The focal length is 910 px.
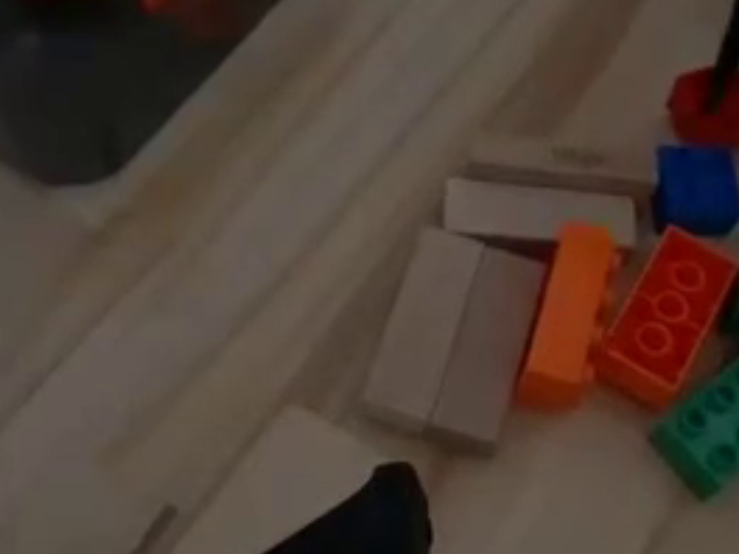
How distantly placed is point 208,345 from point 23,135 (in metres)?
0.094

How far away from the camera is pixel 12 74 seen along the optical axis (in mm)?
311

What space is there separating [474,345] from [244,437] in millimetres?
85

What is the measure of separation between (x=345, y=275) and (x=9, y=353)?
0.117 meters

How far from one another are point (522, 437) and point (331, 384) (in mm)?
71

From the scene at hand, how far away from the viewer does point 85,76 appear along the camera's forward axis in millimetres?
324

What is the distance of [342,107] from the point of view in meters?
0.393

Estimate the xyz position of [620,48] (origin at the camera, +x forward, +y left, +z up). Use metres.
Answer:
(0.416, -0.116, 0.106)

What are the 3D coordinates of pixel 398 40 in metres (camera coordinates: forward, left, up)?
(0.412, -0.015, 0.103)

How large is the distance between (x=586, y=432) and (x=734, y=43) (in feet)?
0.511

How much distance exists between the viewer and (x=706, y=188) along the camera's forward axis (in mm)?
355

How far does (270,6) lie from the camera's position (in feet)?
1.357

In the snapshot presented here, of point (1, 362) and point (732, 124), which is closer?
point (1, 362)

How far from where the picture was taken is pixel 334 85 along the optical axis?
399 millimetres

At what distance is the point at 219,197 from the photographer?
1.211ft

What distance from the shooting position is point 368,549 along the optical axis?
0.263 ft

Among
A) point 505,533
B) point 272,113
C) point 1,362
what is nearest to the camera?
point 505,533

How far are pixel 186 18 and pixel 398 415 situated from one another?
16.6 centimetres

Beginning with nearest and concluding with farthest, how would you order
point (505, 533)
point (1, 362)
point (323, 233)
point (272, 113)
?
point (505, 533)
point (1, 362)
point (323, 233)
point (272, 113)

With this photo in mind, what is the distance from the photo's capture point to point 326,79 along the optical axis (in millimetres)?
399

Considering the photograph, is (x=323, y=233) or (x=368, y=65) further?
(x=368, y=65)

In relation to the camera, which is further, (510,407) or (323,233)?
(323,233)

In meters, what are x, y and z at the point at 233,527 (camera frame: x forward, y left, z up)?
(0.305, 0.043, -0.083)
